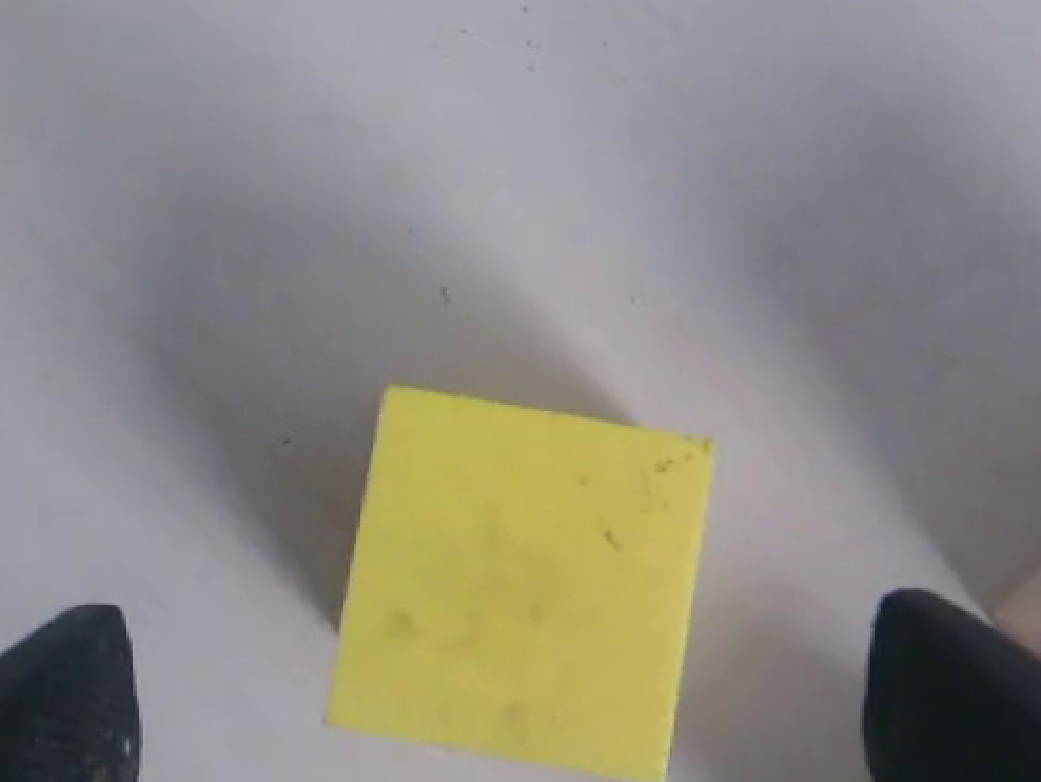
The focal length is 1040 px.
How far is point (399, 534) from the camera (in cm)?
17.7
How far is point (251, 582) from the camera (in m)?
0.237
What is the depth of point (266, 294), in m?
0.241
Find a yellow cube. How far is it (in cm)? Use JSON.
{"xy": [527, 551], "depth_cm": 17.7}
